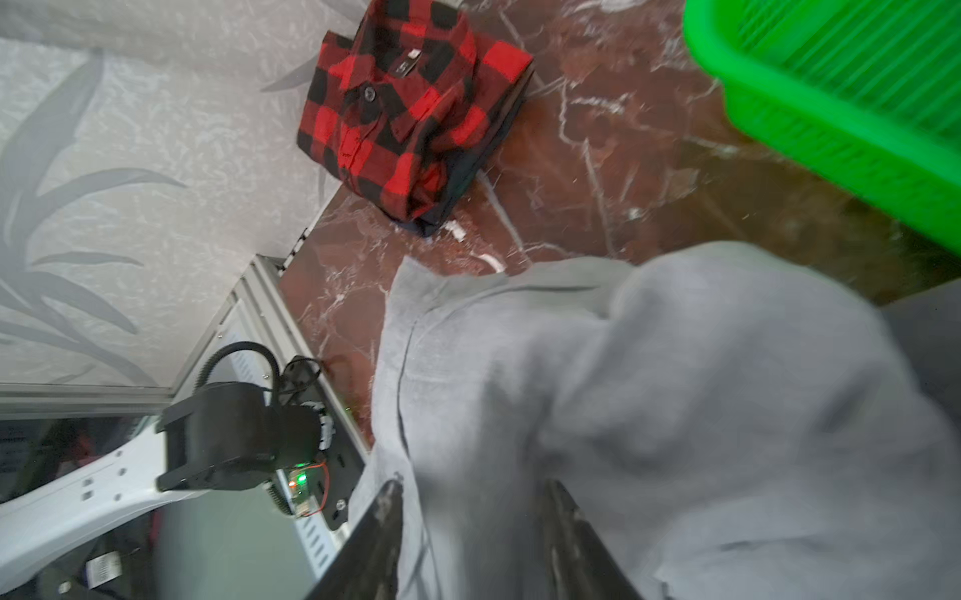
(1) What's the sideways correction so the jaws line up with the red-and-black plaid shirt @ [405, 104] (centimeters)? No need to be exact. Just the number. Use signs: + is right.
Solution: -6
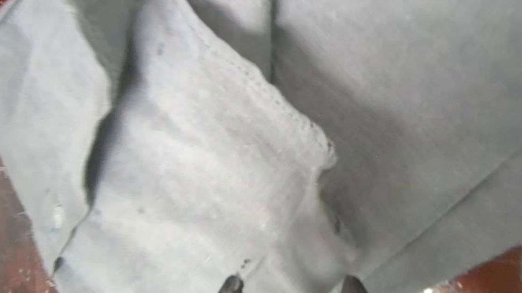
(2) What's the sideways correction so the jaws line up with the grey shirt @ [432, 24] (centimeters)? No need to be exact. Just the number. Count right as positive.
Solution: +5
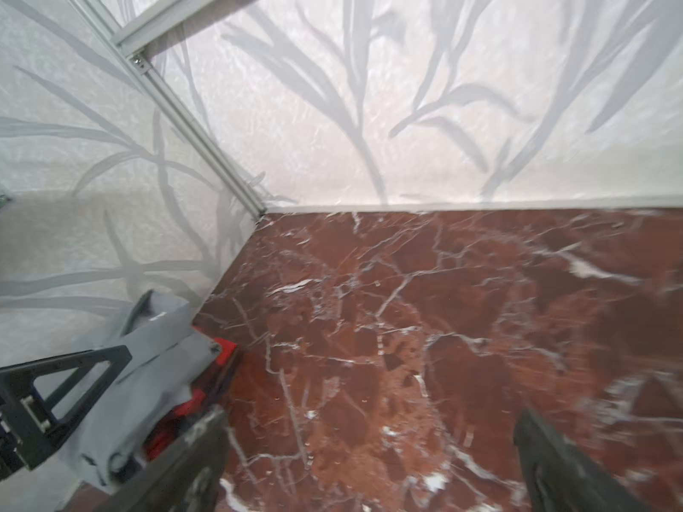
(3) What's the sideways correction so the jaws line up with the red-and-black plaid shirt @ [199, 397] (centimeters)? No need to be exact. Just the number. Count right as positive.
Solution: -24
